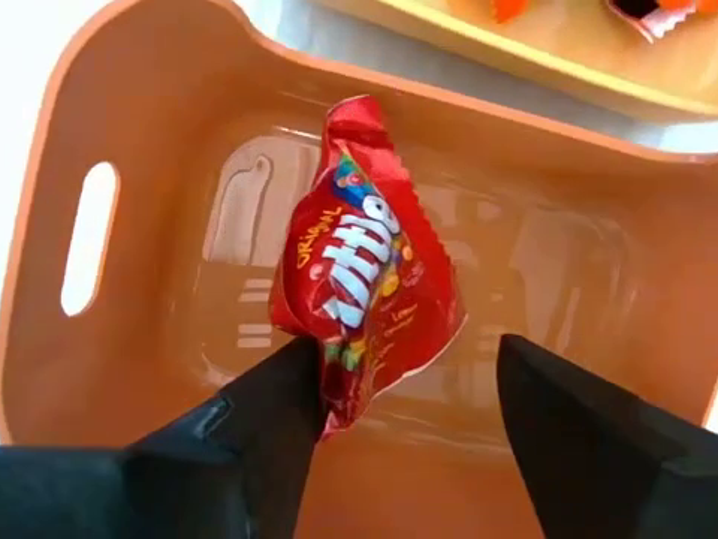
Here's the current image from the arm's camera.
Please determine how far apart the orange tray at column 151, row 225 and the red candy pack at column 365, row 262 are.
Just about 61 mm.

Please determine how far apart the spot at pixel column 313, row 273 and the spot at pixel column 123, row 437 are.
Just about 61 mm.

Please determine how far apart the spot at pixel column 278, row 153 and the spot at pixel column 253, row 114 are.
Just about 13 mm.

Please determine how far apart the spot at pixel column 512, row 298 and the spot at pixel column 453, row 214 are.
Just about 30 mm.

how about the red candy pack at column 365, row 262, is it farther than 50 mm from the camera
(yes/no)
yes

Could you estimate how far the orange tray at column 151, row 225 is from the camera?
Estimated at 121 mm.

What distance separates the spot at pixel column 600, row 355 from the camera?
Around 146 mm.

